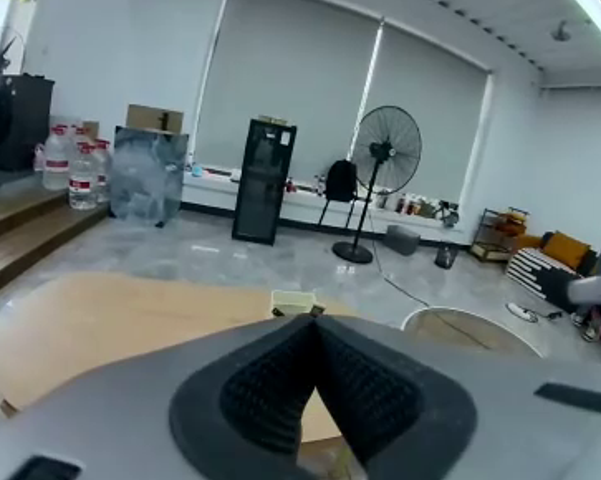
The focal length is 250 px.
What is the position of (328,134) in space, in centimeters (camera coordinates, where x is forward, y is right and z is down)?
(268.6, 32.2, -120.6)

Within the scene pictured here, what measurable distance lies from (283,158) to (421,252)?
2.10 m

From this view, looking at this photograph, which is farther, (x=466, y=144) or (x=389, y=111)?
(x=466, y=144)

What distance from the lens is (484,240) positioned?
10.683 feet

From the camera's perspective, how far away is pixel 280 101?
8.052 feet

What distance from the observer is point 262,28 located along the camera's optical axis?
2.08 meters

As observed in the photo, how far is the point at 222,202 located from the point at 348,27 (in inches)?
97.76

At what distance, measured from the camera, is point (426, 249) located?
3.11 m

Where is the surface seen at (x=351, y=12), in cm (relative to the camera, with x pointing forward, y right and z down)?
(209.0, 57.5, -257.6)

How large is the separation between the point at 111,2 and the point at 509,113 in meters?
5.26

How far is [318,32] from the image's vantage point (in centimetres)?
216.6

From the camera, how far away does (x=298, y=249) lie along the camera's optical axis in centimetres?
238.4

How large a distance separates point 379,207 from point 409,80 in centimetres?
165.9

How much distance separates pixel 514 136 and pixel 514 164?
43.1cm

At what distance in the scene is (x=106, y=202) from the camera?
6.566 feet

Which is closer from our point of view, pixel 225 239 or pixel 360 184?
pixel 225 239

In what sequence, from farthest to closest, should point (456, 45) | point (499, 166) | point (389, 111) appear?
point (499, 166), point (456, 45), point (389, 111)

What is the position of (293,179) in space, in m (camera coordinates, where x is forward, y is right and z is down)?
(2.838, -0.081, -0.699)

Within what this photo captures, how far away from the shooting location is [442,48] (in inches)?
92.36

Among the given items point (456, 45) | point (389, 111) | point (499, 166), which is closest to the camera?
point (389, 111)

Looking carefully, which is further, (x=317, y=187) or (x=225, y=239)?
(x=317, y=187)

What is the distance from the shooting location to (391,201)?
2979 millimetres

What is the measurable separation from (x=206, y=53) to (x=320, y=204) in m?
2.05
